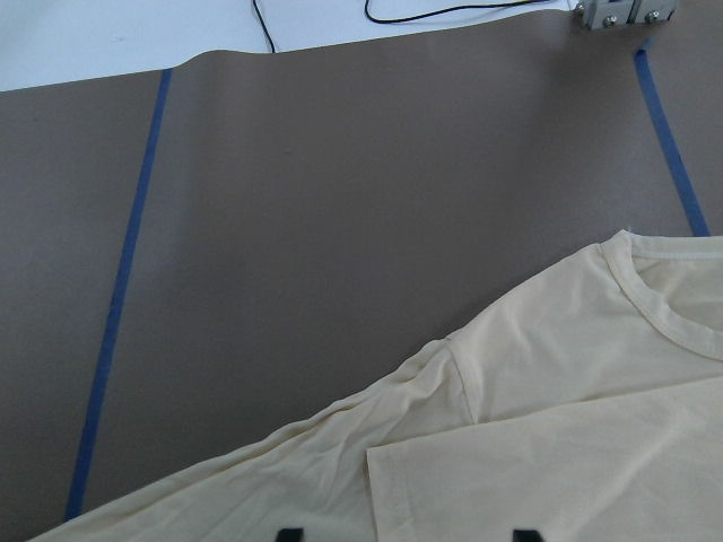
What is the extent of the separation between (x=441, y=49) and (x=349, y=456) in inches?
13.23

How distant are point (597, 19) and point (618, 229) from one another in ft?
0.616

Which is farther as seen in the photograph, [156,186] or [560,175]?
[156,186]

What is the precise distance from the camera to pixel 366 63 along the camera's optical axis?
0.449m

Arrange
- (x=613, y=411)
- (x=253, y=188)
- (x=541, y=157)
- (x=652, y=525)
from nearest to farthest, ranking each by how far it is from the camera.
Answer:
1. (x=652, y=525)
2. (x=613, y=411)
3. (x=541, y=157)
4. (x=253, y=188)

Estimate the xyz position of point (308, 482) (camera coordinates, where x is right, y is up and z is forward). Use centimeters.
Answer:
(-3.1, -12.2, 29.9)

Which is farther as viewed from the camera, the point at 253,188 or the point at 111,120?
the point at 111,120

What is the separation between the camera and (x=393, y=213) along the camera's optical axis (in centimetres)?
37.5

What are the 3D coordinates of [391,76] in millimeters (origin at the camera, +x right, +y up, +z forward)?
(24, 162, 438)

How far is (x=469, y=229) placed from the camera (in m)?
0.360

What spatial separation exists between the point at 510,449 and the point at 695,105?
287mm

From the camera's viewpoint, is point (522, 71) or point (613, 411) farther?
point (522, 71)

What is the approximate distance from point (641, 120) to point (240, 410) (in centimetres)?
34.7

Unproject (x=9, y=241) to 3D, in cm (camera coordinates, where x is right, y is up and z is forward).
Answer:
(-28.2, 2.2, 41.5)

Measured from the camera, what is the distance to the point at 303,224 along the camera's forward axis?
381 mm

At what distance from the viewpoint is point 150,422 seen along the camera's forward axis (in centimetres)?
32.9

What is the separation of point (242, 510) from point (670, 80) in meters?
0.423

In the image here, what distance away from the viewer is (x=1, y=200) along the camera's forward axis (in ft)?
1.435

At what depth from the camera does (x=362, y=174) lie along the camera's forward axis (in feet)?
1.296

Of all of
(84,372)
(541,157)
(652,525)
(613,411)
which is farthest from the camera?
(541,157)

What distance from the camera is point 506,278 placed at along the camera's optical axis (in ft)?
1.118

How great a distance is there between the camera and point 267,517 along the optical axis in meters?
0.293

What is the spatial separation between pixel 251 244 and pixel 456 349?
0.542 feet
